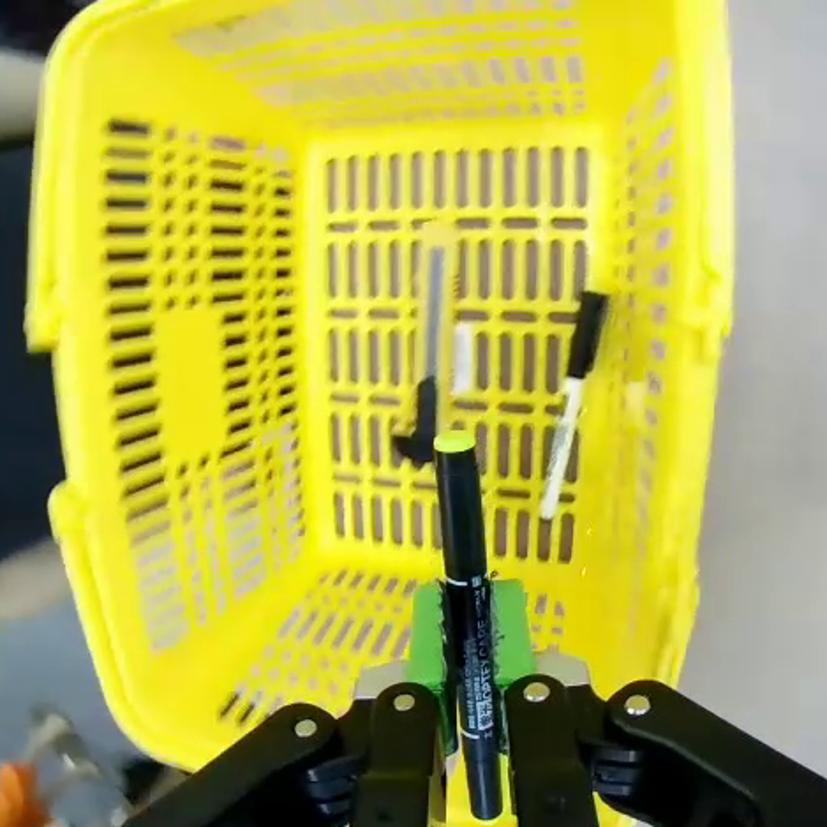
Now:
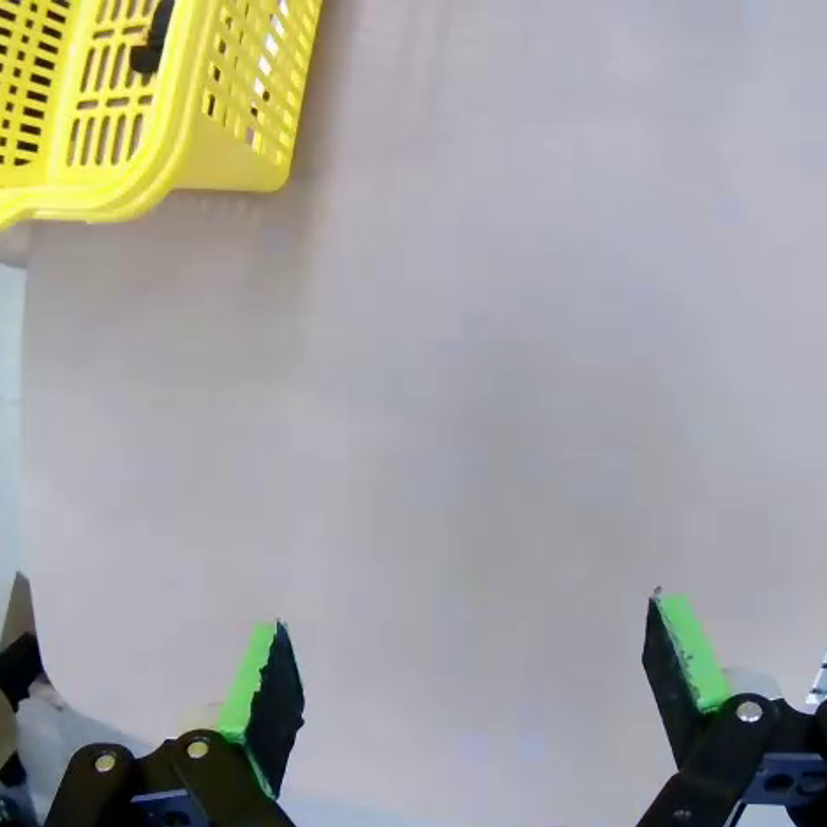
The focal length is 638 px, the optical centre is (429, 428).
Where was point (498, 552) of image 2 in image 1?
hidden
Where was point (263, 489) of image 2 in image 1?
hidden
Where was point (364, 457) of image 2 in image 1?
hidden
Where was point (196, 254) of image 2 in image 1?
hidden
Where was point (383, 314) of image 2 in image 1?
hidden
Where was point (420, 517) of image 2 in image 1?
hidden
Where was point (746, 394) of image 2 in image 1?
out of view
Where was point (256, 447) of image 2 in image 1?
hidden
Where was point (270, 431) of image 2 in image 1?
hidden
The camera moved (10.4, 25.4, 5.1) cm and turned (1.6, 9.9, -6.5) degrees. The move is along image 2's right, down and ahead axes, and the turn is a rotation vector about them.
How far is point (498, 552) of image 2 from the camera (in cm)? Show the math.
Match in image 1: hidden, so can't triangulate
Depth ≈ 37.6 cm
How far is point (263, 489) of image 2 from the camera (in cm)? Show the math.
Match in image 1: hidden, so can't triangulate
Depth ≈ 39.0 cm
